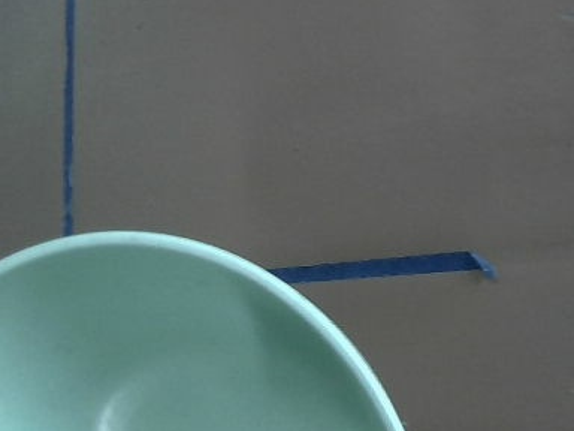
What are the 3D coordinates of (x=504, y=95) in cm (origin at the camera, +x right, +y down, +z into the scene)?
(11.3, -6.3, 34.9)

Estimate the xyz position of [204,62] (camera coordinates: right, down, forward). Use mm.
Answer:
(-56, -104, 471)

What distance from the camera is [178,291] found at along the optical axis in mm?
181

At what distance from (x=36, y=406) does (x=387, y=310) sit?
0.221 meters

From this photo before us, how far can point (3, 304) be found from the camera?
0.181 m

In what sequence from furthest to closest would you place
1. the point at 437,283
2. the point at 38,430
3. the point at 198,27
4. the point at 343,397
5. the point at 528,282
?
the point at 198,27, the point at 437,283, the point at 528,282, the point at 38,430, the point at 343,397

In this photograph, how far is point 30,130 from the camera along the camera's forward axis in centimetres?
56.8

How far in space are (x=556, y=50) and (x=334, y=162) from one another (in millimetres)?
140

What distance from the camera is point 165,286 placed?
0.181m

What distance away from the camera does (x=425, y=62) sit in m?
0.377

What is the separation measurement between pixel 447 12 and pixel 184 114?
0.640 feet

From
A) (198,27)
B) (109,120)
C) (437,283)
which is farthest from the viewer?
(109,120)

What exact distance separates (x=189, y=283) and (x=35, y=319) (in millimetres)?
40

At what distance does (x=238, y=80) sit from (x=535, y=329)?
0.796ft

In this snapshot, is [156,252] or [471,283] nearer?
[156,252]

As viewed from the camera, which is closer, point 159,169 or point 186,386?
point 186,386

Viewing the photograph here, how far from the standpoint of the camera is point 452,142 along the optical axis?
0.364 metres

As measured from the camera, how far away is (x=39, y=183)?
21.85 inches

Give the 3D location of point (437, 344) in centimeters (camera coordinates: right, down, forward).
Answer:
(7.8, 6.7, 36.1)

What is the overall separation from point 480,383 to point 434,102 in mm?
150

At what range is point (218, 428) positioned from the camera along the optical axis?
0.642 feet

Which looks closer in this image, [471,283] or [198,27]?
[471,283]

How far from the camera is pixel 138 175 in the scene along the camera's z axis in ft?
1.628
